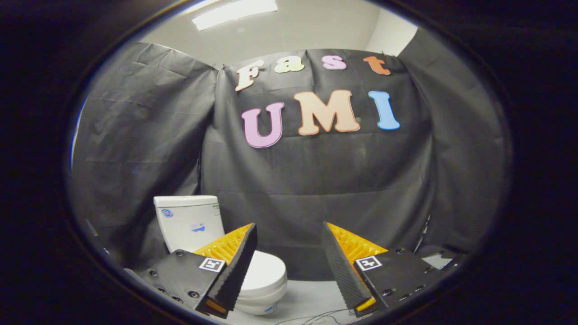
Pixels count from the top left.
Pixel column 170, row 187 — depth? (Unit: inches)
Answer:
27
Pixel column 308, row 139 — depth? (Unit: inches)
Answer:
31
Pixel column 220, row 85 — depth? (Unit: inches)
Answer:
38
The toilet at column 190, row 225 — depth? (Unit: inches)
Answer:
21
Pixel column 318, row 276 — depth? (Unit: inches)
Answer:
28
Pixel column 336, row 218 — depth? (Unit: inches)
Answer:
29
